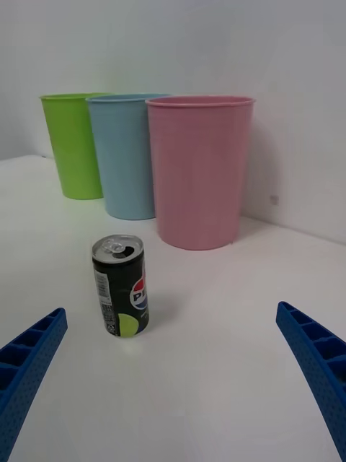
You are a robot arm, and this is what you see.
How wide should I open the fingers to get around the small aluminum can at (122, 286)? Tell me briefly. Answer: 2.0 inches, roughly.
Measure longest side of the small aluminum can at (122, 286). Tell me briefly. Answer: Approximately 4.5 inches.
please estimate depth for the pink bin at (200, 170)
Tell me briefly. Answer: About 15.9 inches.
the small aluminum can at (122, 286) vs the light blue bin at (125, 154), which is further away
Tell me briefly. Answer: I think the light blue bin.
